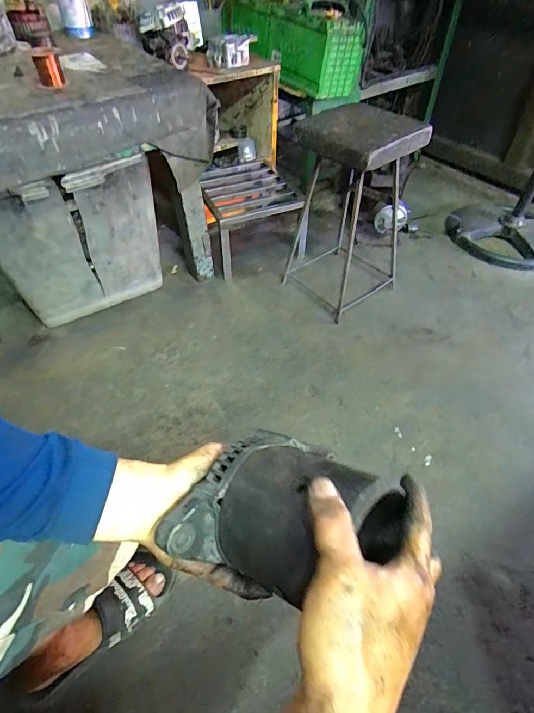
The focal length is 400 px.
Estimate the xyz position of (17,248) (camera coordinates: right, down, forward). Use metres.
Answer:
(-0.606, -0.262, 0.968)

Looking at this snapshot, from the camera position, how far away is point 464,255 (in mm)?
1414

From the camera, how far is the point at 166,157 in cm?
97.2

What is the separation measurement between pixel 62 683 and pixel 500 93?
96.19 inches

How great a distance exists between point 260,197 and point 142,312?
53.7 centimetres

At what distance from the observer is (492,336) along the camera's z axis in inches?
45.94

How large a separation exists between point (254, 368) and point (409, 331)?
1.574ft

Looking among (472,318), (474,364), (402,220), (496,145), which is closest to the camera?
(474,364)

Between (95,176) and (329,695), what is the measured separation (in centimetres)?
101.6

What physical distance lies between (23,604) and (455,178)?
2065 mm

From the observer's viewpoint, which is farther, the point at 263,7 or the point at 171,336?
the point at 263,7

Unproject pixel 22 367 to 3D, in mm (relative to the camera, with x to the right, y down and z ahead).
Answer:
(-670, 29, 1091)

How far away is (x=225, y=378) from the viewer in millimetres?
1037

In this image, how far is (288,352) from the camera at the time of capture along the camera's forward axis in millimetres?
1087

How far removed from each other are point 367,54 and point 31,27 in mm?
1038

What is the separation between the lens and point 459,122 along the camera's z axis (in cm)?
187.8

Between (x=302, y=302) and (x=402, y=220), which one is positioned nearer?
(x=302, y=302)

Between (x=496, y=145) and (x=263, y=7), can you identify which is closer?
(x=263, y=7)

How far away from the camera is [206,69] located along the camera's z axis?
1270 millimetres

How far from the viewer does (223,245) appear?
1205mm

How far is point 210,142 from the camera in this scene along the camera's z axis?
3.287 feet

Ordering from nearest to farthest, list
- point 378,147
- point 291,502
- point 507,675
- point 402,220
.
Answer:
1. point 291,502
2. point 507,675
3. point 378,147
4. point 402,220

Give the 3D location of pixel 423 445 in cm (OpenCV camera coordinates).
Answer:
(36.5, 20.8, 93.1)
